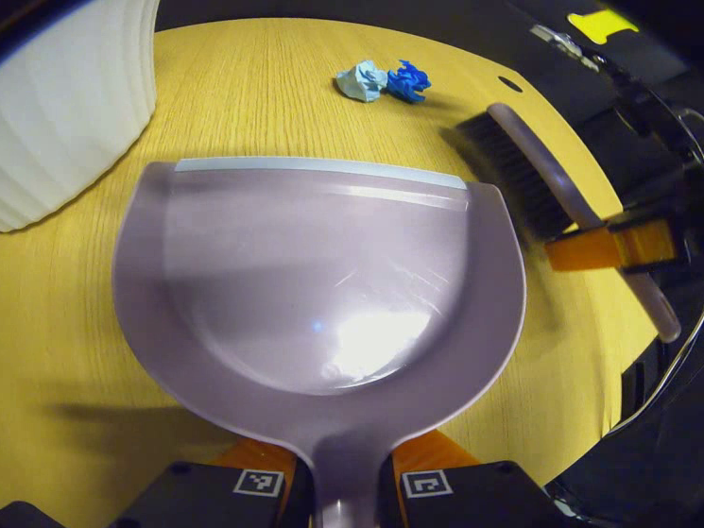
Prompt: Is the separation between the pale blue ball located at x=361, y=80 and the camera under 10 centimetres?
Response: no

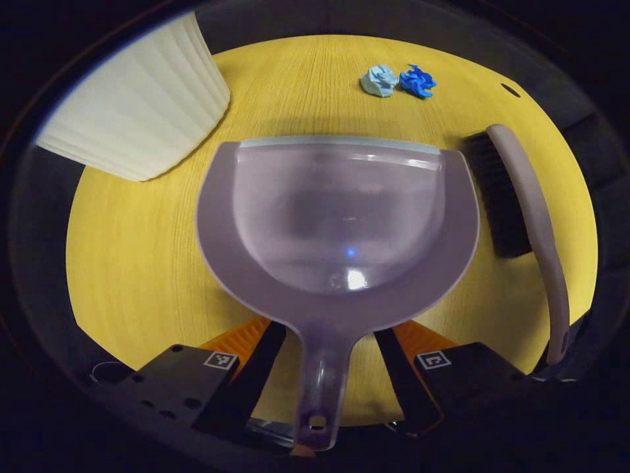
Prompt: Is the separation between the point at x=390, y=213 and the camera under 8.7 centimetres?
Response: no

